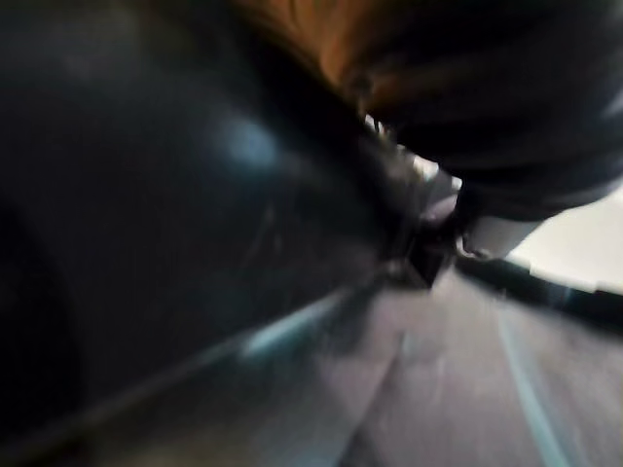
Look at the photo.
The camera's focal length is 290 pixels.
Question: Point 295,48 and point 441,381: which of them is farther from the lens? Answer in JSON.
Answer: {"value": "point 441,381"}

Question: Answer this for the image: point 503,323 closer to the camera than point 285,146? Answer in JSON.
Answer: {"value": false}

Question: Checking: how far is point 598,410 from my camera right now? I need it in cm. Answer in JSON.
Answer: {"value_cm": 9.0}

Question: I want to know how far point 503,323 is from point 441,381. I need it in cm. Answer in JSON.
Answer: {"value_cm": 6.5}

